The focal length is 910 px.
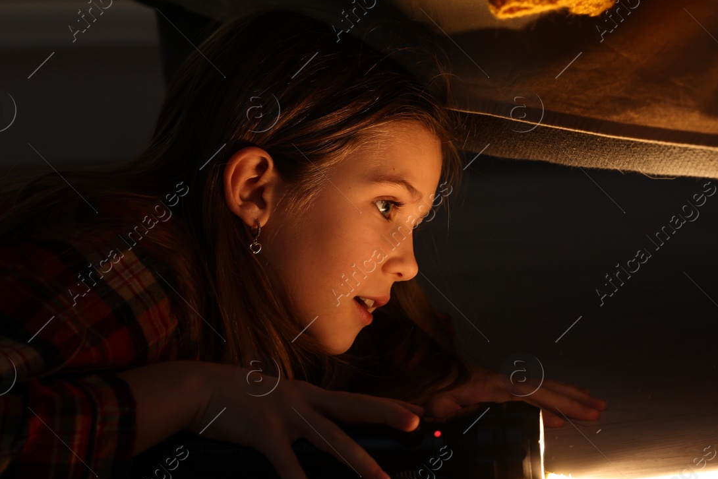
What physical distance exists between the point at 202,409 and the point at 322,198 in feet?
0.89

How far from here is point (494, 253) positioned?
199cm

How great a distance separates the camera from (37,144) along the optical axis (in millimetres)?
2916

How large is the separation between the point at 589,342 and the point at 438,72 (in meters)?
0.48

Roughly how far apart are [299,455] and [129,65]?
2487 mm

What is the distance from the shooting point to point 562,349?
119cm

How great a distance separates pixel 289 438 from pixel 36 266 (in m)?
0.25

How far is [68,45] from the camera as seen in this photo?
9.49ft

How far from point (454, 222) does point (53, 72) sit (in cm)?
141

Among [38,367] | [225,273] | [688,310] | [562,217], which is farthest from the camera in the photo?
[562,217]

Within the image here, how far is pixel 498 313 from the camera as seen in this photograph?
1.40 metres

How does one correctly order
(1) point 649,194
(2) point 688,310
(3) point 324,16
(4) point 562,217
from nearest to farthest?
(3) point 324,16 → (2) point 688,310 → (4) point 562,217 → (1) point 649,194

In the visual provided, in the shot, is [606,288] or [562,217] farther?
[562,217]

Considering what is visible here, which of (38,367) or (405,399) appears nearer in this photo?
(38,367)

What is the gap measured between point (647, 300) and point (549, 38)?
721 millimetres

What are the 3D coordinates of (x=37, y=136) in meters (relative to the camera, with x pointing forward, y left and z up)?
(2.91, 1.01, 0.32)

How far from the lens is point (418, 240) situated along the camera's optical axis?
155 centimetres

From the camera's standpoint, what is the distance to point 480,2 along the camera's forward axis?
0.90 meters

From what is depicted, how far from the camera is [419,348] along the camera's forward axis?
1095 mm

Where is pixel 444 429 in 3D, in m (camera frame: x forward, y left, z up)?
(0.72, -0.07, -0.15)

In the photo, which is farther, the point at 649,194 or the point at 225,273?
the point at 649,194

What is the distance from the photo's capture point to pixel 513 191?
3.02 meters

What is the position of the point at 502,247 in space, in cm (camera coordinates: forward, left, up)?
(204, -32, -2)
